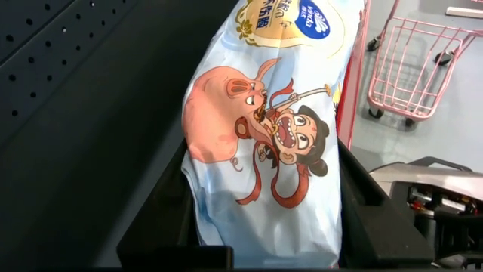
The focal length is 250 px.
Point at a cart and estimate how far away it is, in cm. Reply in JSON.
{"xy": [406, 97], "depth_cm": 129.6}
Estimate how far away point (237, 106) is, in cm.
9.0
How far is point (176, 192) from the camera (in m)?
0.084
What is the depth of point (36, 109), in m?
0.260
